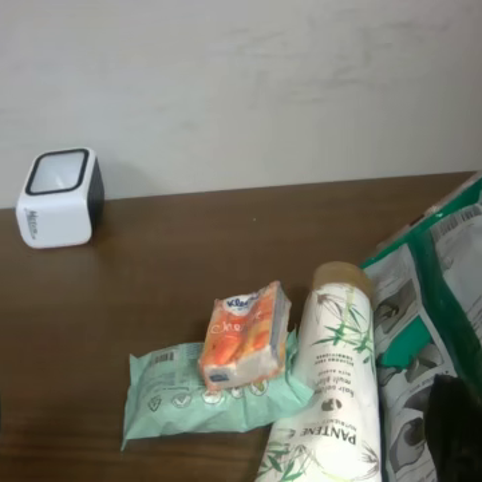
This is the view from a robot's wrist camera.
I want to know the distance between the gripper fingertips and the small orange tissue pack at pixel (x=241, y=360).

16.1 centimeters

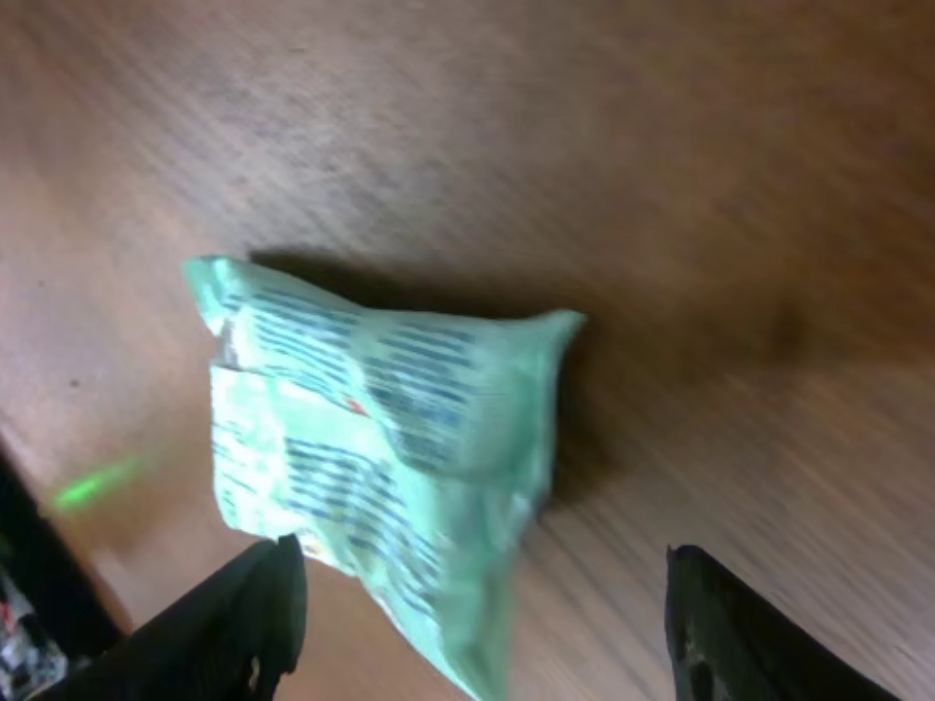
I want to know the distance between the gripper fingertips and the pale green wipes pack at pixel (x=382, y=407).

5.1 centimeters

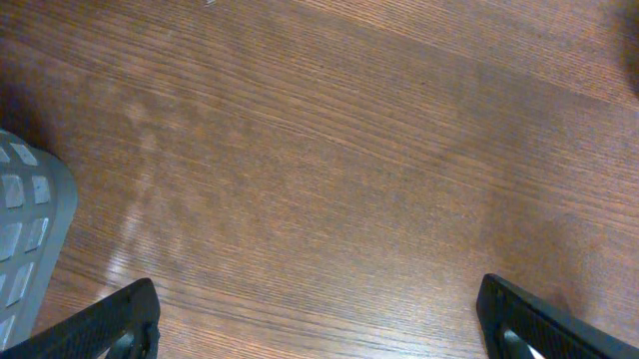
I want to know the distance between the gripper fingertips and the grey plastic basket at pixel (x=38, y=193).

20.8 centimeters

